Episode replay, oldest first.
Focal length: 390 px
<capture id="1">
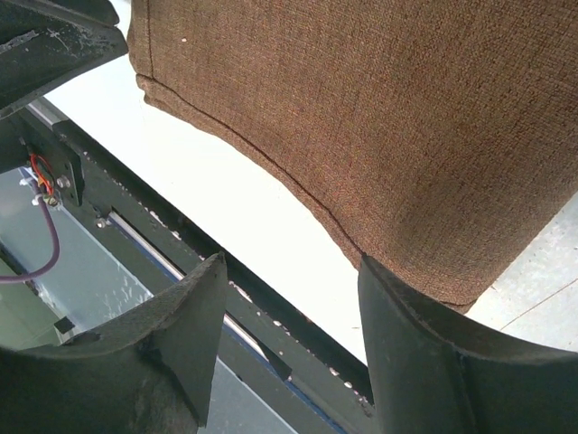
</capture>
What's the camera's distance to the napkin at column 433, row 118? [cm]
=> 13.9
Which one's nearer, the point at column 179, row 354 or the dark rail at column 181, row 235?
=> point at column 179, row 354
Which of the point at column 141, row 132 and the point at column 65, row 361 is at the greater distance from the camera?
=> point at column 141, row 132
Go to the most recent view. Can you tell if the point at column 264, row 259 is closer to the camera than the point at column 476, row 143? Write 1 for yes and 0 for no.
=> 0
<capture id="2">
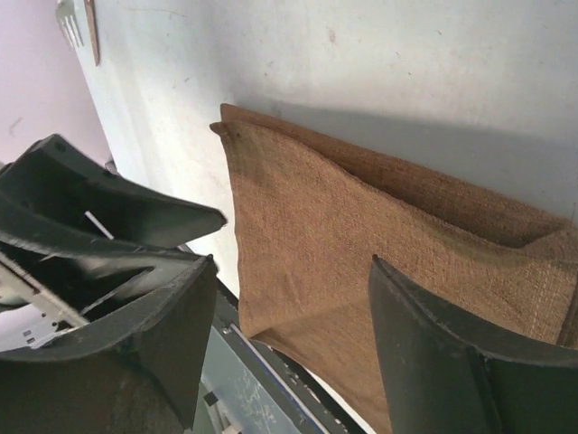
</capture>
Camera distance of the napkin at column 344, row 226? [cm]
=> 22.2
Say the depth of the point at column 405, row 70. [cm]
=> 15.9
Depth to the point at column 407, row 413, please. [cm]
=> 9.9
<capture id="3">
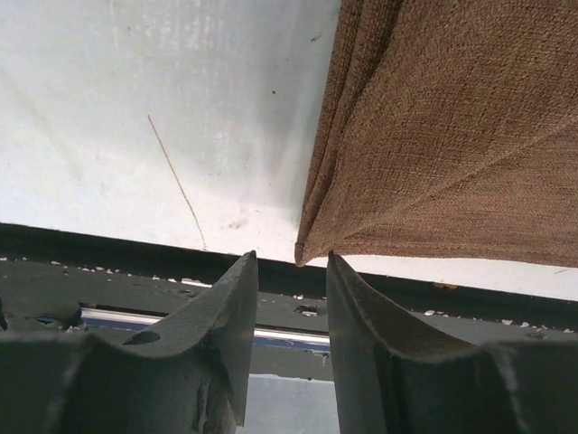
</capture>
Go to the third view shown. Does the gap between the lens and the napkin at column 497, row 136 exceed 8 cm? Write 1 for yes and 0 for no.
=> 1
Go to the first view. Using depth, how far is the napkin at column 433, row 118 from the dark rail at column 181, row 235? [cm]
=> 23.9
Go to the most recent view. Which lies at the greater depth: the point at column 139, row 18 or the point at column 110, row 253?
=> point at column 110, row 253
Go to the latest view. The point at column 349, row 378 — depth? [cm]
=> 9.0
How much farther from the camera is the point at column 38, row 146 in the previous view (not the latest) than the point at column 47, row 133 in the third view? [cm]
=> 9.9
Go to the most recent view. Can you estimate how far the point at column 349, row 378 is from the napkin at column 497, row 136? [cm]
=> 8.8
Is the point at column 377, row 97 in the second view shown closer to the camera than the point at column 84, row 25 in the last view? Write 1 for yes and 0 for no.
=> 0
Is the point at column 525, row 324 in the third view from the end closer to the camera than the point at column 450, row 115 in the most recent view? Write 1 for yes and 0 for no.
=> 0
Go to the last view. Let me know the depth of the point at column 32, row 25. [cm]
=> 10.9
